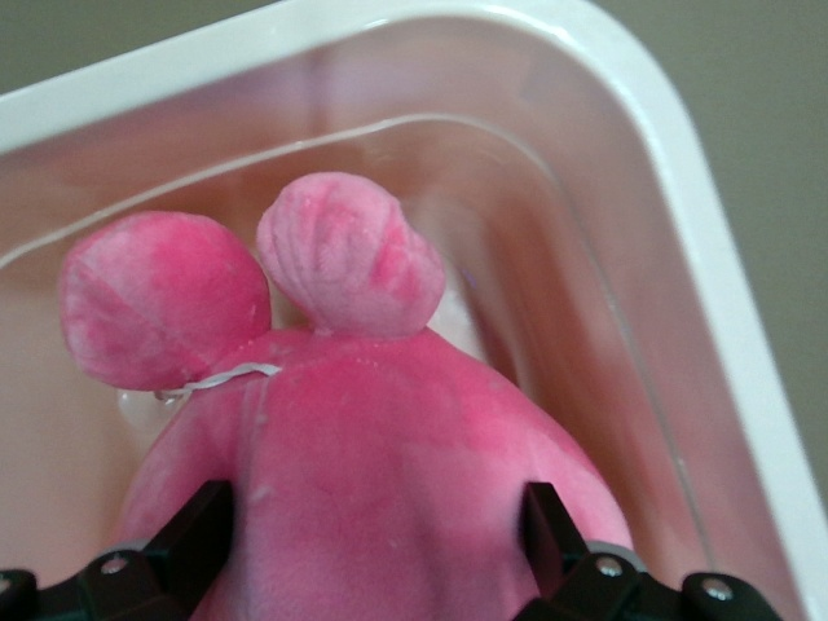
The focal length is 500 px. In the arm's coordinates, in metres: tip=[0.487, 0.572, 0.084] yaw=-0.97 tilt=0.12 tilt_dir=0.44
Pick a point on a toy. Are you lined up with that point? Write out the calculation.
Toy: pixel (377, 453)
Spot straight below the gripper: (384, 494)
Offset right in the image ≈ -0.001 m
Offset up in the image ≈ 0.019 m
Image right, in the arm's axes = (cos(yaw), sin(yaw)) = (cos(-0.97), sin(-0.97)) = (0.565, -0.825)
Image up, in the arm's axes = (-sin(yaw), cos(yaw)) = (0.825, 0.565)
Move = offset right × image right + offset up × image up = -0.001 × (0.565, -0.825) + 0.019 × (0.825, 0.565) = (0.015, 0.012) m
Target = tip + move = (0.487, 0.572) + (0.015, 0.012) = (0.502, 0.584) m
Distance to move = √(0.015² + 0.012²) = 0.019 m
Lined up (within 0.02 m)? 0.019 < 0.02, so yes
